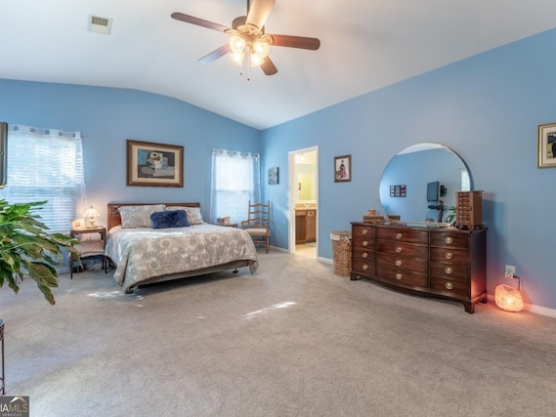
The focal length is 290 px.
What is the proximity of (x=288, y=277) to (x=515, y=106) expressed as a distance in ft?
10.6

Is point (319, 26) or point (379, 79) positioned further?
point (379, 79)

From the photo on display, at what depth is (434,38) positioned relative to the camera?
9.92ft

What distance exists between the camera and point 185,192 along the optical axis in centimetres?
573

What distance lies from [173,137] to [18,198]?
2530 millimetres

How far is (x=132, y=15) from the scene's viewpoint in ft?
9.92

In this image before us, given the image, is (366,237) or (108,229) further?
(108,229)

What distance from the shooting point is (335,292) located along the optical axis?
345cm

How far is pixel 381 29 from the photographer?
2975 millimetres

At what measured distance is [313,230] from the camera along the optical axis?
7.13 metres

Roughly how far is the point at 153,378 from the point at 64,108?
461 centimetres

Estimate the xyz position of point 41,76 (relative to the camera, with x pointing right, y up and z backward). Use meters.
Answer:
(-3.44, 1.92, -4.27)

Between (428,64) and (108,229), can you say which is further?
(108,229)

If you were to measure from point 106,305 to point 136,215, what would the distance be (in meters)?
2.01

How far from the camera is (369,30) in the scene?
3013 millimetres

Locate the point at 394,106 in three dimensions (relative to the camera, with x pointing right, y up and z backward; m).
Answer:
(1.60, 1.40, -4.00)

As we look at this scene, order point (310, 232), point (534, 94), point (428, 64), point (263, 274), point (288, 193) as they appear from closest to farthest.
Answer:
1. point (534, 94)
2. point (428, 64)
3. point (263, 274)
4. point (288, 193)
5. point (310, 232)

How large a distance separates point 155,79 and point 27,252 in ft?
13.4

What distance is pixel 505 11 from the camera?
8.40 feet

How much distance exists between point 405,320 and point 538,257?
150 centimetres

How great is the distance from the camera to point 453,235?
2.94 meters

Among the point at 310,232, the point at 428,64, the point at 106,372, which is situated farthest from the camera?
the point at 310,232

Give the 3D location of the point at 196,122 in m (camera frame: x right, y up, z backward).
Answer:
(-1.62, 1.71, -5.83)
